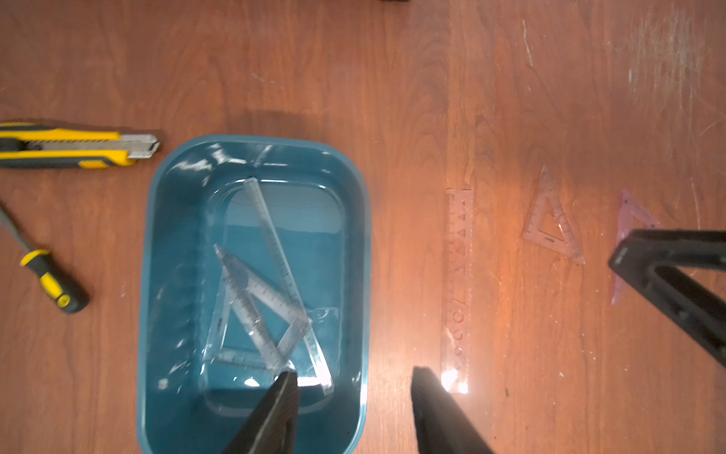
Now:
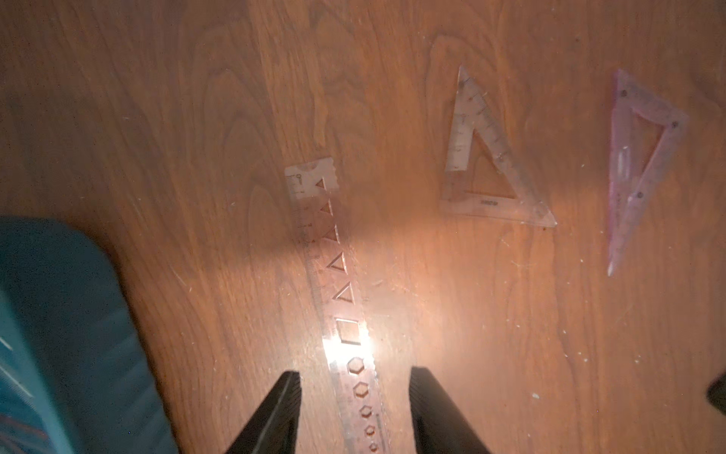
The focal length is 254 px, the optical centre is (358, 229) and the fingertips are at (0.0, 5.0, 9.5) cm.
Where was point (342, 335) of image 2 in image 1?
[455, 295]
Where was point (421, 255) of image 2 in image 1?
[507, 259]
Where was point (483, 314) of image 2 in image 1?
[536, 308]
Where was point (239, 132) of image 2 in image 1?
[427, 164]
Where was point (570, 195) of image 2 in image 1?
[593, 249]
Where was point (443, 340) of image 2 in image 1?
[511, 317]
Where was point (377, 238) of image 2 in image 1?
[485, 242]
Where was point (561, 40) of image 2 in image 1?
[596, 166]
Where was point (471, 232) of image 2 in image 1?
[537, 254]
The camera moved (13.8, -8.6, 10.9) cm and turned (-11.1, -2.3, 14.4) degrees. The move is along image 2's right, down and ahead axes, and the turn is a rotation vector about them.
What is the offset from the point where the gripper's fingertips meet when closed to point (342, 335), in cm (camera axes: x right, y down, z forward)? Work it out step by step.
Same point in image 1: (455, 295)
Lens distortion: small
Without the rotation = (455, 295) rotated by (11.1, 2.3, -14.4) degrees = (472, 219)
Disparity in x = 472 - 342 = 130 px
Pixels from centre = 472 - 358 = 114 px
Depth = (focal length * move right - pixels from centre * move ahead) / disparity = (254 * 13.8 - 114 * 10.9) / 130 = (3505.2 - 1242.6) / 130 = 2262.6 / 130 = 17.4 cm
Right of the camera ≈ -1.1 cm
Down from the camera ≈ 6.8 cm
From the fingertips = (right, down, depth) - fingertips = (-1.1, 6.8, 17.4) - (0.0, 5.0, 9.5) = (-1.1, 1.8, 7.9) cm
Between the fingers? no
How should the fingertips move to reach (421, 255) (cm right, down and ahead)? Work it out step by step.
Same point in image 1: (507, 259)
Lens distortion: small
Without the rotation = (507, 259) rotated by (11.1, 2.3, -14.4) degrees = (519, 170)
Disparity in x = 519 - 421 = 98 px
Pixels from centre = 519 - 358 = 161 px
Depth = (focal length * move right - pixels from centre * move ahead) / disparity = (254 * 13.8 - 161 * 10.9) / 98 = (3505.2 - 1754.9) / 98 = 1750.3 / 98 = 17.9 cm
Right of the camera ≈ 4.4 cm
Down from the camera ≈ 1.7 cm
From the fingertips = (right, down, depth) - fingertips = (4.4, 1.7, 17.9) - (0.0, 5.0, 9.5) = (4.4, -3.3, 8.4) cm
Between the fingers? no
